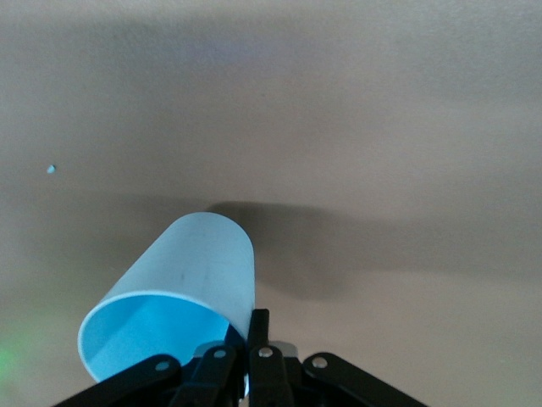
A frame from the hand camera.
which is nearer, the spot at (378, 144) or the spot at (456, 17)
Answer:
spot at (456, 17)
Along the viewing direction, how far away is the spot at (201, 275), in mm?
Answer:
143
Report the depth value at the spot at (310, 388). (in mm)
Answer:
106
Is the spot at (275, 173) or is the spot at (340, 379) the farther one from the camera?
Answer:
spot at (275, 173)
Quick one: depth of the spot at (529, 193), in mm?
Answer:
183
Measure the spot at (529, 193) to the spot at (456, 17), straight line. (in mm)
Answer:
106
